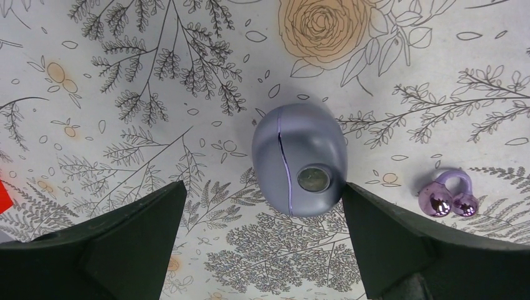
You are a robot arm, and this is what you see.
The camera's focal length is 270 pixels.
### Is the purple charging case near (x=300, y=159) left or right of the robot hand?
Right.

